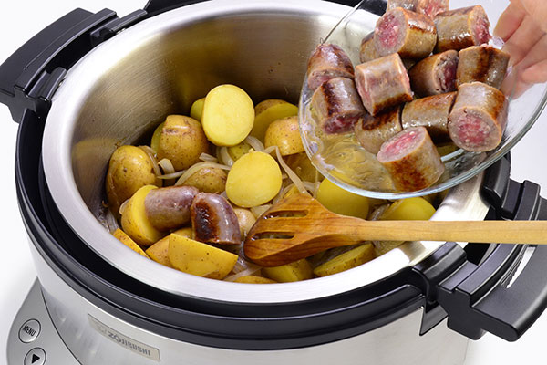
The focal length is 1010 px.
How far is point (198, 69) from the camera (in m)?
0.838
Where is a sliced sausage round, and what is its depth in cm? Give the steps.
Position in the image: (478, 117)
Edges: (472, 151), (483, 84)
Apparent size = √((483 − 472)² + (151 − 84)²) = 68 px
Actual size ≈ 4.3 cm
Distance = focal length × actual size ÷ apparent size = 1010 × 4.3 ÷ 68 = 63.9 cm
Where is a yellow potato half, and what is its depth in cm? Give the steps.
Position in the image: (200, 258)
Edges: (169, 247), (232, 268)
Apparent size = √((232 − 169)² + (268 − 247)²) = 66 px
Actual size ≈ 4.5 cm
Distance = focal length × actual size ÷ apparent size = 1010 × 4.5 ÷ 66 = 68.9 cm
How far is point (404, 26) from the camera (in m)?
0.692
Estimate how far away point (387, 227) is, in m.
0.645
